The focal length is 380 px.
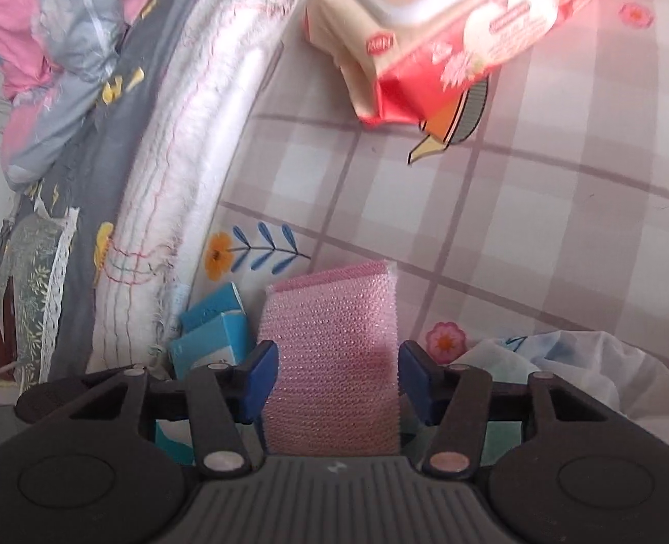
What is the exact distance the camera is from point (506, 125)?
176 millimetres

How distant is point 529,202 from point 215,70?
239 mm

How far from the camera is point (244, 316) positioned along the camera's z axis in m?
0.251

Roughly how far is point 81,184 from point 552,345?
568 mm

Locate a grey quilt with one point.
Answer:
(90, 116)

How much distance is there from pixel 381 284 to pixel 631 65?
0.594 ft

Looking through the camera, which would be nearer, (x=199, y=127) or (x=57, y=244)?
(x=199, y=127)

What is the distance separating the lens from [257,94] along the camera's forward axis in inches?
11.14

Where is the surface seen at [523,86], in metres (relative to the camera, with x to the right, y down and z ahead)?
(0.102, -0.099, 0.171)

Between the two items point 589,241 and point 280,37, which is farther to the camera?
point 280,37

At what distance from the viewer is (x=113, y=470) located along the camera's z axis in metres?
0.050

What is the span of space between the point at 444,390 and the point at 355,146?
0.574ft

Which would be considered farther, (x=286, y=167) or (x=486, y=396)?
(x=286, y=167)

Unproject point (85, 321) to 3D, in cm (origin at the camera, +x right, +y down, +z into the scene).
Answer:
(-24.9, 5.2, 32.4)

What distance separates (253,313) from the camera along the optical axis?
0.256m

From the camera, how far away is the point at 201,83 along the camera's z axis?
25.5 cm

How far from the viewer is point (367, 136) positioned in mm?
225

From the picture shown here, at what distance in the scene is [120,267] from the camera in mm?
260
